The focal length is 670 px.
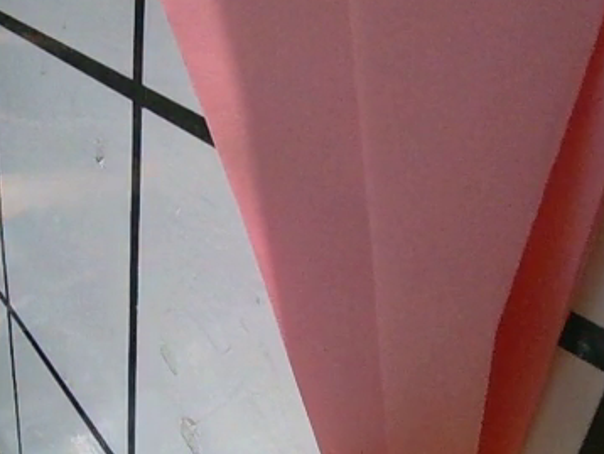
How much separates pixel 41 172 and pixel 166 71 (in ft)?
0.26

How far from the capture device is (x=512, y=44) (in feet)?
0.21

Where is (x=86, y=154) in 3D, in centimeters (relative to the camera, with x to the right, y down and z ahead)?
(-4.9, -1.6, 15.3)

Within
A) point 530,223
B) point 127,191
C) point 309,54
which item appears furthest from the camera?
point 127,191

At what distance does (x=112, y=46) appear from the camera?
134 mm

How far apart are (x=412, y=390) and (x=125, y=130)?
0.08 m

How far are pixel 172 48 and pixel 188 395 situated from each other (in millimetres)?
67

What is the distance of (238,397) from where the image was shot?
0.382ft

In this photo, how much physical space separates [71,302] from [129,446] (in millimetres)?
43

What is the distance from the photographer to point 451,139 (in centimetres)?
7.0

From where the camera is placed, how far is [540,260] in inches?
2.54

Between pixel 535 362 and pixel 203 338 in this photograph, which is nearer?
pixel 535 362

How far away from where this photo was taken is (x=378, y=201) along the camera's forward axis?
0.08m

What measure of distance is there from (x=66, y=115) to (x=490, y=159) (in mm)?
120

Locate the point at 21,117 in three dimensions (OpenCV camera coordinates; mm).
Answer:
(-79, -30, 188)

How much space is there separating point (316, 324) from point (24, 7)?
0.411 feet

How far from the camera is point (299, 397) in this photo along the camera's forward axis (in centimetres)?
10.2

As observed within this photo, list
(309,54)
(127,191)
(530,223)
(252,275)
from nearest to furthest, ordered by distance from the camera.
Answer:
(530,223)
(309,54)
(252,275)
(127,191)

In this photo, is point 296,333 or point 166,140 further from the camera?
point 166,140

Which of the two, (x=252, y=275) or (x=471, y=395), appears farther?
(x=252, y=275)

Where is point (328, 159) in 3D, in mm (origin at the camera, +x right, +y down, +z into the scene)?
(3, -8, 86)

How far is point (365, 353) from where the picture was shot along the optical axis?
8.6cm

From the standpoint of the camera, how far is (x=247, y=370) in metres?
0.11
